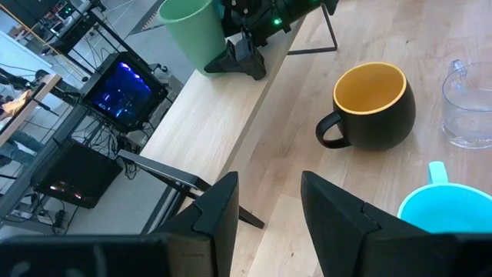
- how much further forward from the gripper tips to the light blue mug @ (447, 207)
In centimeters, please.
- The light blue mug @ (447, 207): 12.3 centimeters.
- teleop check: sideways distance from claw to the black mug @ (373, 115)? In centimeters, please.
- Looks like 14.0 centimeters to the right.
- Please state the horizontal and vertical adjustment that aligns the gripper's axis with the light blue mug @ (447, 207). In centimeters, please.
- Shift 19.8 centimeters to the right and 9.8 centimeters down.
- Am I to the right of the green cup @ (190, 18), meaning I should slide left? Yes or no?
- yes
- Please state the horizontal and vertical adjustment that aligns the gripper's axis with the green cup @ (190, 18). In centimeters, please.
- In gripper coordinates, pointing the fingers straight at the green cup @ (190, 18) calls for a shift of 9.0 centimeters to the left and 9.8 centimeters up.
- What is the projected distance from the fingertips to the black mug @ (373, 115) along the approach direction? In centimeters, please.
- Roughly 19.5 centimeters ahead of the tips.
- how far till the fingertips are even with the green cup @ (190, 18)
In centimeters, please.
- It's 27.6 centimeters.
